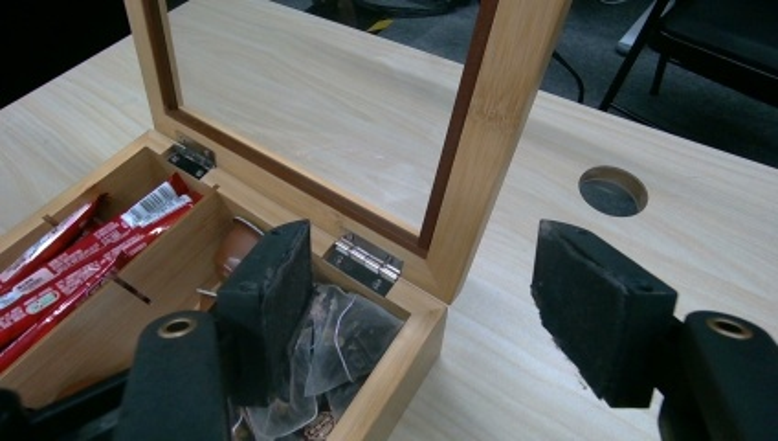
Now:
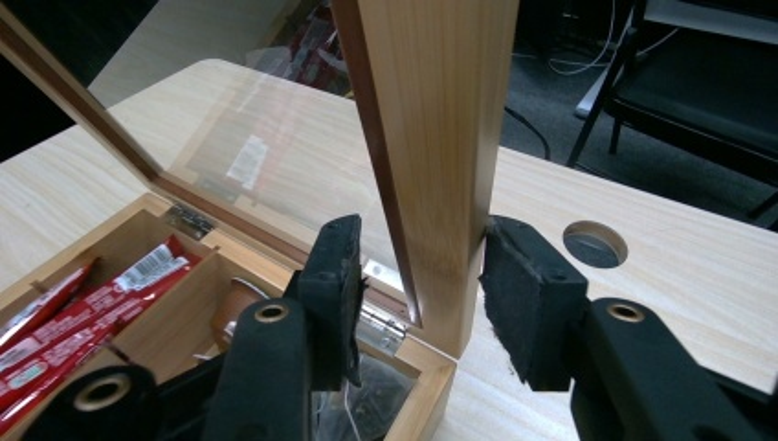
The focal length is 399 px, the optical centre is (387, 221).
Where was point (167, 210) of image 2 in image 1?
[169, 148]
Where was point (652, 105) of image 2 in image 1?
[704, 38]
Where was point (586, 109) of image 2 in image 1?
[628, 44]
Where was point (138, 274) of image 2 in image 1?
[143, 211]
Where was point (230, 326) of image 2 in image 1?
[230, 263]
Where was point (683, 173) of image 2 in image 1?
[731, 117]
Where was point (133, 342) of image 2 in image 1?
[138, 276]
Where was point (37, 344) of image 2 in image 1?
[51, 274]
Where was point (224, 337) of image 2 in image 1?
[225, 273]
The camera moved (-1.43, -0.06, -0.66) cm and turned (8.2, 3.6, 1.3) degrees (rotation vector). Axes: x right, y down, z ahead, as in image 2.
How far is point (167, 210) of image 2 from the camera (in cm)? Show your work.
Same point in image 1: (169, 148)
Lens distortion: small
With the camera's turn undone = (169, 148) rotated by (-8.2, -3.6, -1.3) degrees = (138, 210)
Disparity in x = 138 − 167 = -29 px
Pixels from centre = 138 − 387 = -249 px
Depth = (focal length × move right − pixels from centre × move ahead) / disparity = (399 × (-1.43) − (-249) × (-0.66)) / (-29) = (-570.57 − 164.34) / (-29) = -734.91 / (-29) = 25.3 cm
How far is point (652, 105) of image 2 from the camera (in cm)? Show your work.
Same point in image 1: (704, 38)
Lens distortion: small
With the camera's turn undone = (704, 38) rotated by (-8.2, -3.6, -1.3) degrees = (647, 104)
Disparity in x = 647 − 652 = -5 px, too small to triangulate
Depth ≈ 84.2 cm
